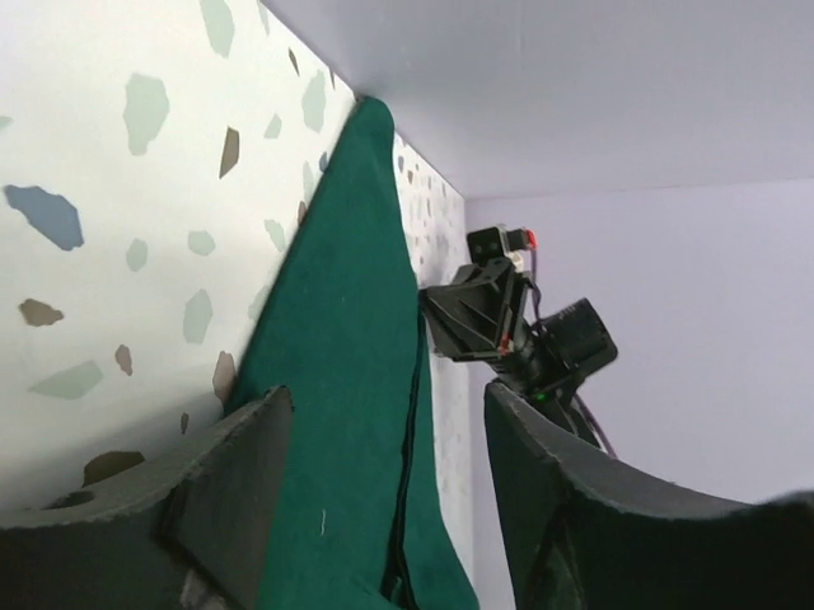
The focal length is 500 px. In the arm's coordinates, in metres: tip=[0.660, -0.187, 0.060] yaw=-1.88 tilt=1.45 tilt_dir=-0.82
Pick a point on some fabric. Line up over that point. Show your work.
Fabric: at (335, 337)
Where the gripper would land: (257, 391)
Offset right in the picture: about 0.062 m
Offset up in the picture: about 0.027 m
Picture right, in the arm's axes = (cos(yaw), sin(yaw)) = (cos(-1.88), sin(-1.88)) = (-0.304, -0.953)
Picture up, in the arm's axes = (-sin(yaw), cos(yaw)) = (0.953, -0.304)
Move = offset right * picture right + offset up * picture up = 0.062 * (-0.304, -0.953) + 0.027 * (0.953, -0.304) = (0.007, -0.067) m
Goal = tip + move = (0.660, -0.187) + (0.007, -0.067) = (0.667, -0.254) m
Length of the move = sqrt(0.007^2 + (-0.067)^2) = 0.067 m
Lined up before the move (within 0.02 m)? 0.067 >= 0.02, so no
